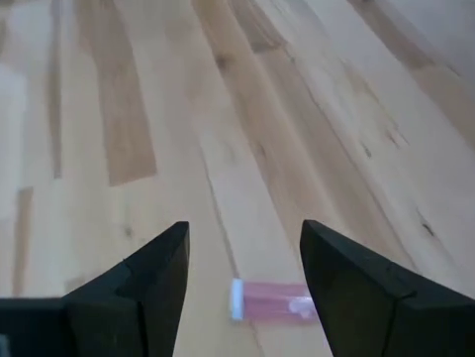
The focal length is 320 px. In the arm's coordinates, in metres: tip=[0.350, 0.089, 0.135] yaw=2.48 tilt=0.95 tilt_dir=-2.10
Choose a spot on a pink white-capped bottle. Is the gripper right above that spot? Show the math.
Pink white-capped bottle: at (272, 299)
Going straight down, the gripper lands at: (266, 313)
Error right in the image: about 0.005 m
Error up in the image: about 0.009 m
Image right, in the arm's axes = (cos(yaw), sin(yaw)) = (cos(2.48), sin(2.48)) = (-0.789, 0.614)
Image up, in the arm's axes = (-sin(yaw), cos(yaw)) = (-0.614, -0.789)
Move = error right * image right + error up * image up = 0.005 * (-0.789, 0.614) + 0.009 * (-0.614, -0.789) = (-0.009, -0.004) m
Target = tip + move = (0.350, 0.089) + (-0.009, -0.004) = (0.341, 0.085) m
Length of the move = sqrt((-0.009)^2 + (-0.004)^2) = 0.010 m
Lined up (within 0.02 m)? 0.010 < 0.02, so yes
